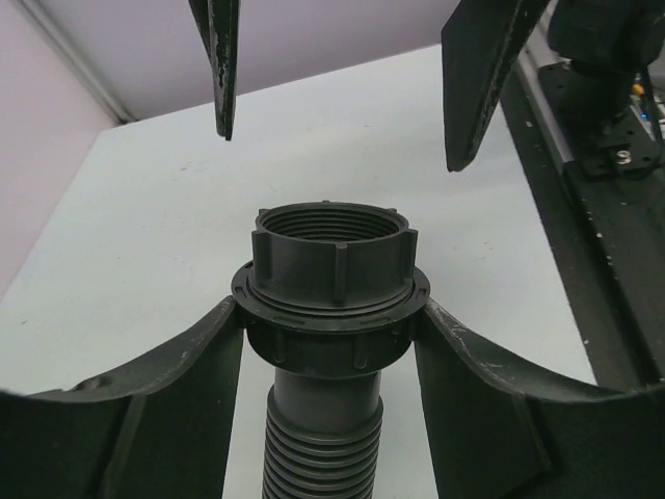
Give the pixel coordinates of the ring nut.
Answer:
(330, 245)

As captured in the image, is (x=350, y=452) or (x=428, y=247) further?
(x=428, y=247)

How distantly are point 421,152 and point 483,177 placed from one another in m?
0.09

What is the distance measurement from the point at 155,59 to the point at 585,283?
770mm

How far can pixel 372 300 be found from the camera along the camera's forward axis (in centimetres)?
12.9

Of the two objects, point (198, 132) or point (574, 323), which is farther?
point (198, 132)

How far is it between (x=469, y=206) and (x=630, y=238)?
14.7 centimetres

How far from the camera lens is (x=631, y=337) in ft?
1.04

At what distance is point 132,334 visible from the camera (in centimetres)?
46.2

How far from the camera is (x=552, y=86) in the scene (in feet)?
1.56

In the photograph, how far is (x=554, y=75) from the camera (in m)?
0.48

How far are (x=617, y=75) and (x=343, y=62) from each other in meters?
0.45

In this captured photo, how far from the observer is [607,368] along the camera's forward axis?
1.015 ft

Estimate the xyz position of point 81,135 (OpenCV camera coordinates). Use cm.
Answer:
(-46.7, -21.5, 73.7)

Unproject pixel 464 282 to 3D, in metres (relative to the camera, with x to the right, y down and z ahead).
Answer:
(0.123, 0.028, 0.386)

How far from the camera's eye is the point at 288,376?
0.466ft

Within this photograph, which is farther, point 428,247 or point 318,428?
point 428,247

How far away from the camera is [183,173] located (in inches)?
24.50
